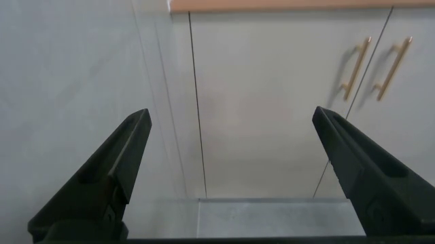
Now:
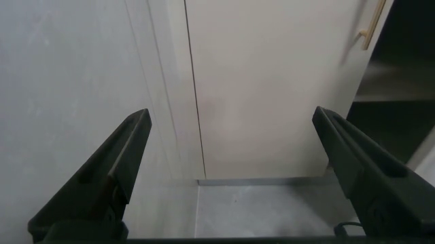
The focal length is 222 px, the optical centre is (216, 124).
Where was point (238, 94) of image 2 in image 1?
[237, 131]
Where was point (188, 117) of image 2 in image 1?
[192, 148]
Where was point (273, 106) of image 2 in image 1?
[267, 140]
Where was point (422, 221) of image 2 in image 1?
on the gripper
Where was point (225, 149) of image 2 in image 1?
[224, 173]
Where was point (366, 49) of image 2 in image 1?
[345, 99]
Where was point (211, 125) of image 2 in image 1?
[212, 154]
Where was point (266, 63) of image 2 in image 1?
[260, 107]
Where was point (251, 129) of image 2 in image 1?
[248, 157]
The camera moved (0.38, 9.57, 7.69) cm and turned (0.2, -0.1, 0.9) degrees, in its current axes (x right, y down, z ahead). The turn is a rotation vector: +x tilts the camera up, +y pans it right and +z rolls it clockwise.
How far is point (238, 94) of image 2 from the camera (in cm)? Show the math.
Match in image 1: (237, 131)
Lens distortion: small
With the camera's turn undone = (237, 131) rotated by (-0.2, 0.1, -0.9) degrees = (238, 131)
Disparity in y = 131 - 94 = 37 px
Pixels from centre = 131 - 124 = 7 px
Depth = (focal length * move down - pixels from centre * move ahead) / disparity = (222 * 9.57 - 7 * 7.69) / 37 = (2124.54 - 53.83) / 37 = 2070.71 / 37 = 56.0 cm
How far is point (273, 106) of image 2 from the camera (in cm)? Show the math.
Match in image 1: (267, 140)
Lens distortion: small
With the camera's turn undone = (267, 140) rotated by (-0.2, 0.1, -0.9) degrees = (268, 140)
Disparity in y = 140 - 106 = 34 px
Pixels from centre = 140 - 124 = 16 px
Depth = (focal length * move down - pixels from centre * move ahead) / disparity = (222 * 9.57 - 16 * 7.69) / 34 = (2124.54 - 123.04) / 34 = 2001.5 / 34 = 58.9 cm
